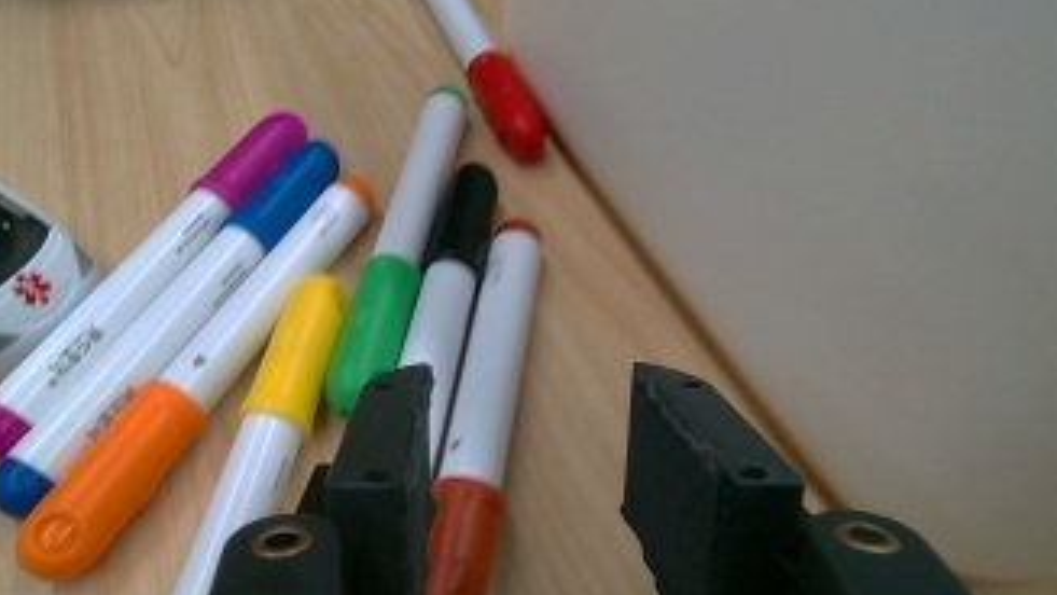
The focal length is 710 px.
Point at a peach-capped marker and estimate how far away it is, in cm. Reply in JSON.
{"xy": [69, 528], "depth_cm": 14.4}
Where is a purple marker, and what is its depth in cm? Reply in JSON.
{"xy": [30, 389], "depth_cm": 16.2}
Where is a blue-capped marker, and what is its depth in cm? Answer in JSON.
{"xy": [37, 464], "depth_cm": 15.1}
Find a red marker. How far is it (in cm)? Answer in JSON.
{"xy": [502, 95], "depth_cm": 23.9}
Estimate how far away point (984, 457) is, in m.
0.129
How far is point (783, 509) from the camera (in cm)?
7.2
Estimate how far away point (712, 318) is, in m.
0.189
